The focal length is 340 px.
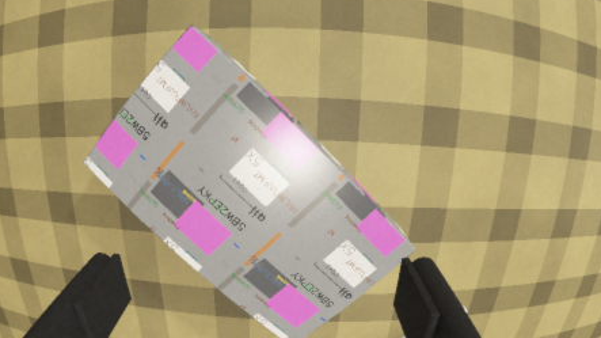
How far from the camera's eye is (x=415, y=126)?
0.175m

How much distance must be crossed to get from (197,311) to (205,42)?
0.524ft

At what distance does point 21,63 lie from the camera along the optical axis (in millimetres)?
160

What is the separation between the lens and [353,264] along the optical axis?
0.522ft

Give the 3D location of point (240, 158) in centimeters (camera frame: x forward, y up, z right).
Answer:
(14.7, 0.5, -2.6)

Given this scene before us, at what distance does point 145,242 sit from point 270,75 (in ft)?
0.396

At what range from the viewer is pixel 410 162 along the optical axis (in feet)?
0.589

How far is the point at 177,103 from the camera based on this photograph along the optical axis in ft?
0.461

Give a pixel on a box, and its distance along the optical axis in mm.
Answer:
[244,192], 150 mm

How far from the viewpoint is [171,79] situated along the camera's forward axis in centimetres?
13.8

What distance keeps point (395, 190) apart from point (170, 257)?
0.136 m

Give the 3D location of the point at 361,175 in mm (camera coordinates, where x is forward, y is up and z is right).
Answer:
(181, -4, 32)

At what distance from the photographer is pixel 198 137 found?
0.144 meters

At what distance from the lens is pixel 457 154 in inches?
7.05
